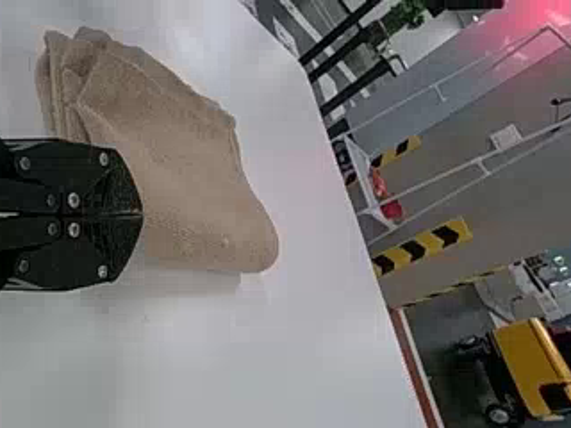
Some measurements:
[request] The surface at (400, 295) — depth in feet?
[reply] 9
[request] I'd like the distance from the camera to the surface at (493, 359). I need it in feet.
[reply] 12
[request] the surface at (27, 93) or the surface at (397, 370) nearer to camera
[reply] surface at (27, 93)
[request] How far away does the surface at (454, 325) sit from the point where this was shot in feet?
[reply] 14
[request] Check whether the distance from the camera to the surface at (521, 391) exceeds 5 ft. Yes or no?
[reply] Yes
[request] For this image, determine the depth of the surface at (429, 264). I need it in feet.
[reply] 8
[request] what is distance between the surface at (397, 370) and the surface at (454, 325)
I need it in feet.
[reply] 13
